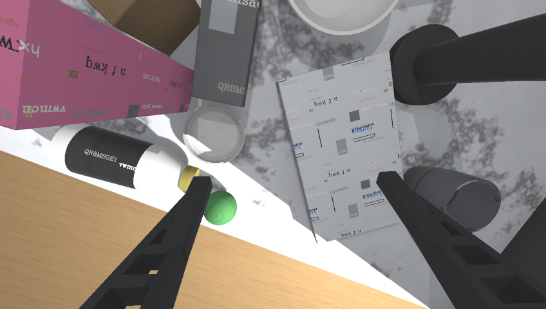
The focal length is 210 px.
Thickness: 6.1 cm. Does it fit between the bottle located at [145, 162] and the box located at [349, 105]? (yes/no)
Yes
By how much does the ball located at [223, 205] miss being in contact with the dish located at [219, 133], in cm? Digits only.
3.5
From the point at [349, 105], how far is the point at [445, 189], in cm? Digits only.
13.7
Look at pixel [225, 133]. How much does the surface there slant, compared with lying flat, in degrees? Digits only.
0
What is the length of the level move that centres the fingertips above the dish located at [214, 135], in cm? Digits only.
7.0
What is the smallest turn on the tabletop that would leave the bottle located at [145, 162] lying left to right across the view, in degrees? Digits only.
19
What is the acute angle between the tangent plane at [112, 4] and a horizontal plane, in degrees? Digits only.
0
